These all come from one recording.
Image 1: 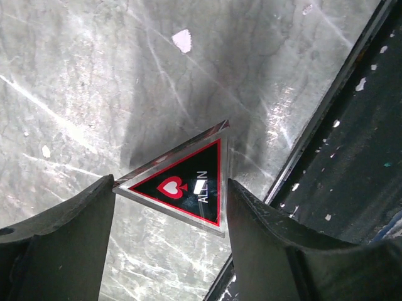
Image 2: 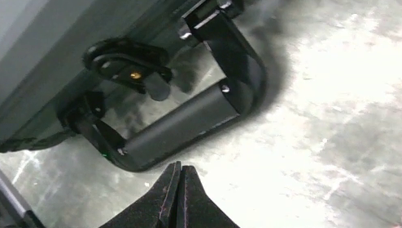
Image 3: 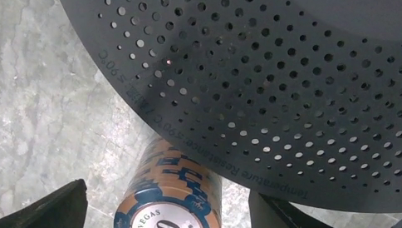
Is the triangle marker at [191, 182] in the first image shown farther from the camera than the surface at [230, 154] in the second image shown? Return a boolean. False
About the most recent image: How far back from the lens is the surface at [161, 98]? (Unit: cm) 11.2
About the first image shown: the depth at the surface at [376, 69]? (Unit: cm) 12.6
